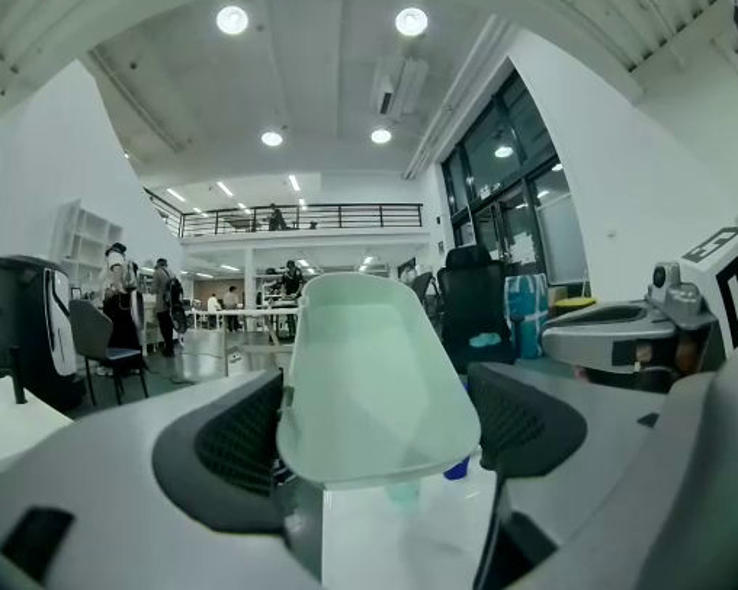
> In terms of distance to the camera, which is greater: the point at column 195, row 252 or the point at column 244, row 202? Format: JSON
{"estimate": "point at column 244, row 202"}
> From where this photo was taken, how far away is the point at column 282, row 157 in cm? Format: JSON
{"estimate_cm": 527}
> depth of the point at column 523, row 167
In cm, please. Format: JSON
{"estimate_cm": 260}
> When you look at this picture and think about how far things are from the camera, which would you say is nearer, the point at column 359, row 227 or the point at column 496, row 157? Format: JSON
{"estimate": "point at column 496, row 157"}
> How far does the camera sit from the point at column 201, row 119 in cm? Format: JSON
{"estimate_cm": 357}
> I'd like to know the distance between the point at column 244, row 202 and the point at column 496, row 157. In cm, please. Format: JSON
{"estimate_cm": 791}
